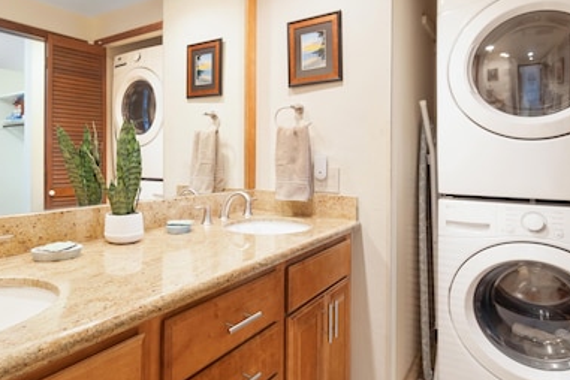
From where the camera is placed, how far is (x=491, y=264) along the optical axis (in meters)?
1.69

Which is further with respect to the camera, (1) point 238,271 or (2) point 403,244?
(2) point 403,244

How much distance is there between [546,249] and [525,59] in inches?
29.8

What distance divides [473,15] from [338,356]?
4.95 feet

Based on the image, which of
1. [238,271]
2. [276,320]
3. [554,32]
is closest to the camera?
[238,271]

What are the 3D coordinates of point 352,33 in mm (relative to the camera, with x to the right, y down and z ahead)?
(291, -725, 1750)

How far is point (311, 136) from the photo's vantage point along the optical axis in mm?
1886

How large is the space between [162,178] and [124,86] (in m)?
0.44

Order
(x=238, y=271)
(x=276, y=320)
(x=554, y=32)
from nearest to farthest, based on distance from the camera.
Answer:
(x=238, y=271)
(x=276, y=320)
(x=554, y=32)

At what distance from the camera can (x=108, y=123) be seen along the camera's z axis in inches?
49.0

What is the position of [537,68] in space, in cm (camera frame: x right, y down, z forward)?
(99, -50, 166)

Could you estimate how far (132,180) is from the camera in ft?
3.88

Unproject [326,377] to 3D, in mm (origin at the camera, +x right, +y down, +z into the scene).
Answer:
(136, 697, 1526)

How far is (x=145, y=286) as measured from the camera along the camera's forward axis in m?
0.79

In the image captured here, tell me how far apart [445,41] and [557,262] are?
0.97 metres

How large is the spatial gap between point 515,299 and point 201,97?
161 centimetres

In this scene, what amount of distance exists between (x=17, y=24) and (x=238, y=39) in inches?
44.6

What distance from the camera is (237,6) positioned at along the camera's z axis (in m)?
1.89

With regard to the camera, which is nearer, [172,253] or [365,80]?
[172,253]

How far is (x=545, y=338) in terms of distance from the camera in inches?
68.7

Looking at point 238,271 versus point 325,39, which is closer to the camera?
point 238,271

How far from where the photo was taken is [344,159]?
1824 mm

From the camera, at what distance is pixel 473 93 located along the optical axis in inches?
66.1
